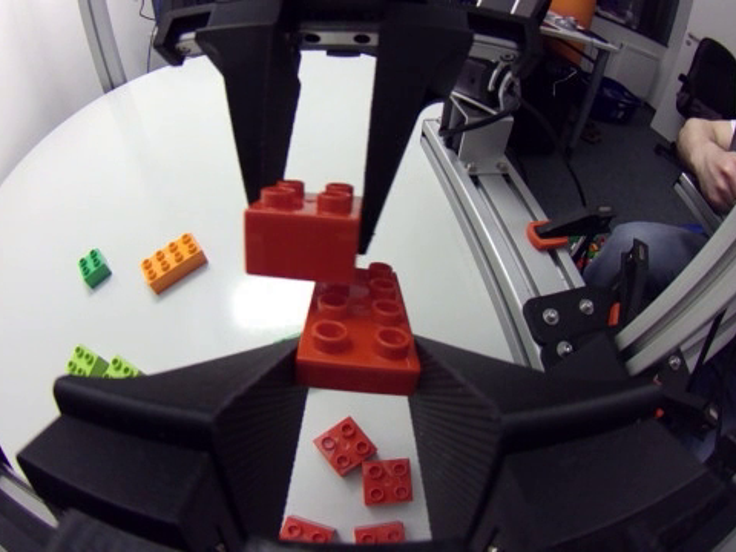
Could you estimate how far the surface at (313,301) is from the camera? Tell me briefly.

Depth: 11.7 centimeters.

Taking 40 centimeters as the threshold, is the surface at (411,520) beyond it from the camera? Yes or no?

no

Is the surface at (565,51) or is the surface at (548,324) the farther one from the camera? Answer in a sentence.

My answer is the surface at (565,51).

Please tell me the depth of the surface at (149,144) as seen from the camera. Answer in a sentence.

The surface at (149,144) sits about 44.2 centimeters away.

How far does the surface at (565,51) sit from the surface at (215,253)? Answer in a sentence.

It's about 191.3 centimeters.

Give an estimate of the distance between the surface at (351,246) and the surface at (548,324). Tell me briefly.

Around 20.8 centimeters.

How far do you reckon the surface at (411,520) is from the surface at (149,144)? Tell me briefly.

Best guess: 58.2 centimeters.

